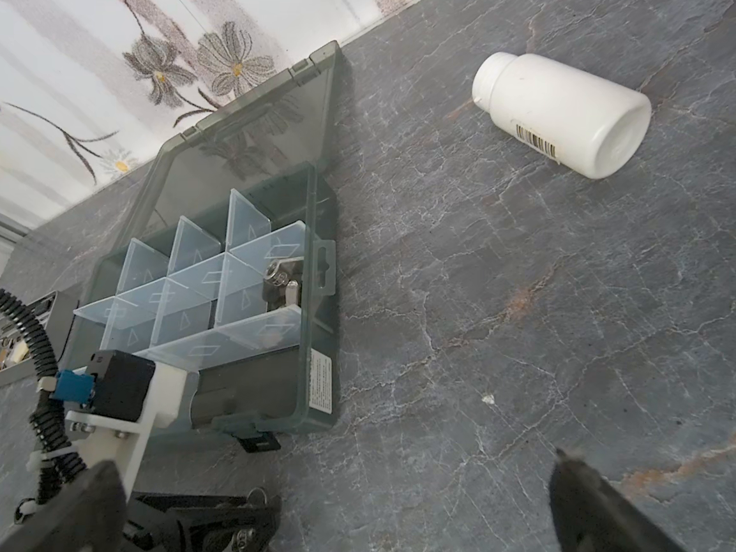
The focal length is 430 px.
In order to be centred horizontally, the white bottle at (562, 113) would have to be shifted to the left.
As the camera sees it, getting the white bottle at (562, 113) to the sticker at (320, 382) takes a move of 142 millimeters left, 157 millimeters down and 31 millimeters forward.
